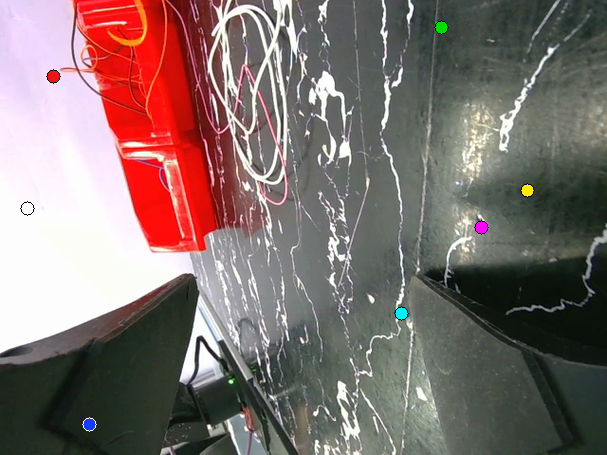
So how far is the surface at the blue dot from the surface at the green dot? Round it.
Roughly 0.14 m in a straight line.
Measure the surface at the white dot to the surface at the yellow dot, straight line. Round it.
They're about 0.75 m apart.
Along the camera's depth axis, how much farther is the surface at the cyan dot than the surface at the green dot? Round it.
I'd say 0.06 m.
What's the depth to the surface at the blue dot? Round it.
The surface at the blue dot sits about 0.08 m away.
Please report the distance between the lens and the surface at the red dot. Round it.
About 0.58 m.
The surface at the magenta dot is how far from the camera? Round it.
Roughly 0.12 m.
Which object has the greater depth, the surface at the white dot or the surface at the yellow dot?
The more distant is the surface at the white dot.
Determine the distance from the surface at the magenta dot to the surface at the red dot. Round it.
Around 0.69 m.
